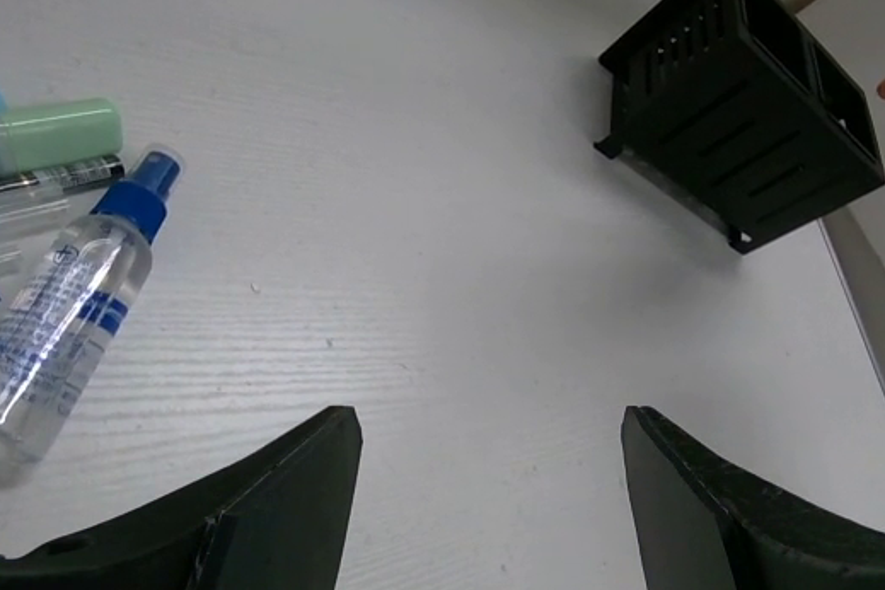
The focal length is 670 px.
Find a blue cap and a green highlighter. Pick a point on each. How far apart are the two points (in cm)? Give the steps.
Blue cap: pixel (137, 196), depth ≈ 25.4 cm
Green highlighter: pixel (7, 142), depth ≈ 24.0 cm
Gap across the image ≈ 4.3 cm
Depth gap = 25.4 − 24.0 = 1.4 cm
Total distance = √(gap across the image² + depth gap²) = √(4.3² + 1.4²) = 4.5 cm
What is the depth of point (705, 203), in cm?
54.7
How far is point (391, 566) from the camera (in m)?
0.294
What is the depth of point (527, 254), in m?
0.419
